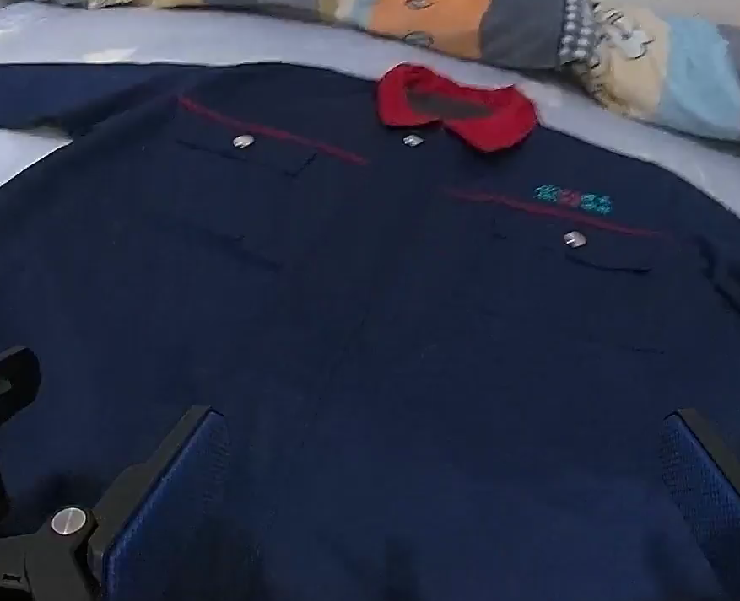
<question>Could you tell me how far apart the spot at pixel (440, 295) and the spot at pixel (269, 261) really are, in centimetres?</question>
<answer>10.8</answer>
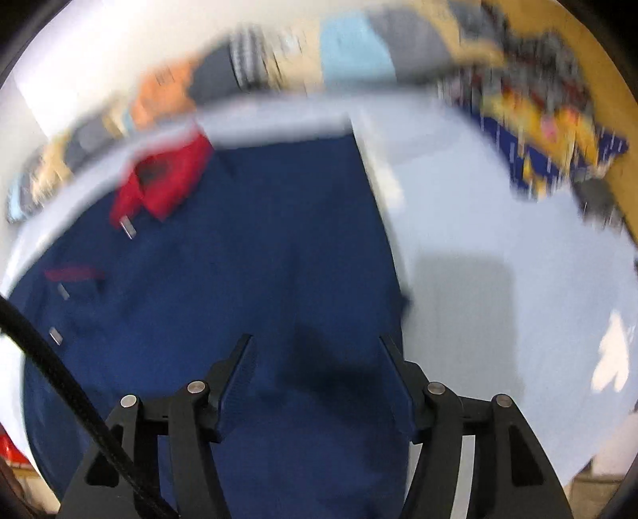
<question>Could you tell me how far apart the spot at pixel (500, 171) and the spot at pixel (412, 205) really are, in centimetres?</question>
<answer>17.7</answer>
